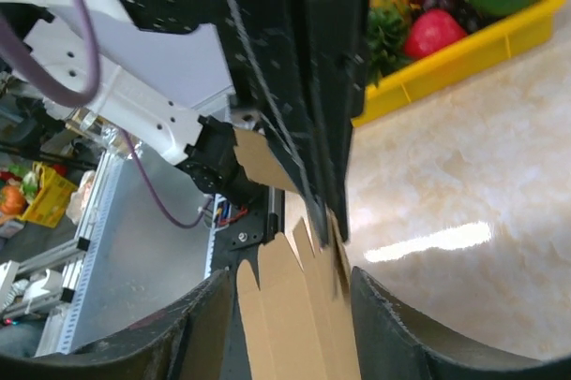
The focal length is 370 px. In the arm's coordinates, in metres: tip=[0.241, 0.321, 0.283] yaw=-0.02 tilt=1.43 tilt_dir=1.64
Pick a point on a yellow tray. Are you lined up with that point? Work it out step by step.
Yellow tray: at (523, 30)
Spot straight below the gripper: (432, 371)
Gap right in the image ≈ 0.174 m
Gap up in the image ≈ 0.342 m
Image right, in the arm's axes = (cos(yaw), sin(yaw)) = (cos(-0.02), sin(-0.02)) = (1.000, -0.020)
Image up, in the arm's axes = (-sin(yaw), cos(yaw)) = (0.020, 1.000)
Move = gap right × image right + gap up × image up = 0.174 × (1.000, -0.020) + 0.342 × (0.020, 1.000) = (0.181, 0.339) m
New position = tip + move = (0.241, 0.321) + (0.181, 0.339) = (0.422, 0.660) m
Length of the move = √(0.181² + 0.339²) = 0.384 m
Lined up (within 0.02 m)? 0.384 ≥ 0.02, so no
